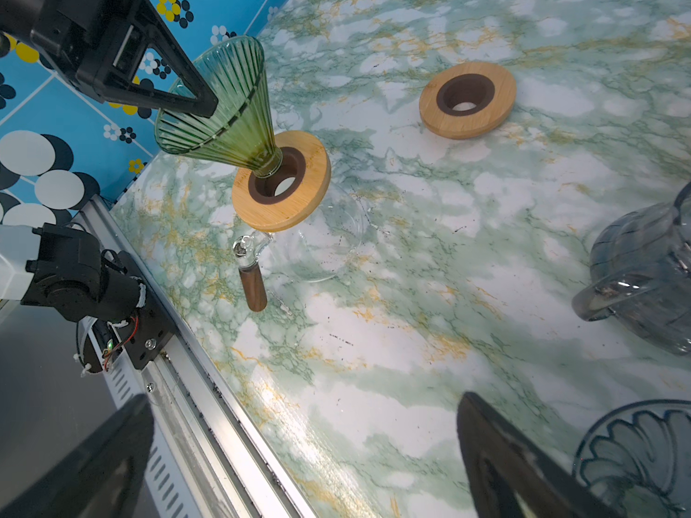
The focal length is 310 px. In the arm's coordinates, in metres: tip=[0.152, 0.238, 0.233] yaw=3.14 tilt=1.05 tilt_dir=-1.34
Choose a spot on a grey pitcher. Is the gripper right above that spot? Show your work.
Grey pitcher: pixel (656, 254)
Where the gripper would land: (398, 422)
Error right in the image: about 0.183 m
Error up in the image: about 0.081 m
Image right, in the arm's axes = (cos(yaw), sin(yaw)) = (cos(3.14), sin(3.14)) = (-1.000, 0.002)
Image up, in the arm's axes = (-sin(yaw), cos(yaw)) = (-0.002, -1.000)
Move = error right * image right + error up * image up = 0.183 * (-1.000, 0.002) + 0.081 * (-0.002, -1.000) = (-0.183, -0.081) m
Goal = tip + move = (0.152, 0.238) + (-0.183, -0.081) = (-0.031, 0.157) m
Distance to move = sqrt((-0.183)^2 + (-0.081)^2) = 0.200 m
Lined up (within 0.02 m)? 0.200 >= 0.02, so no
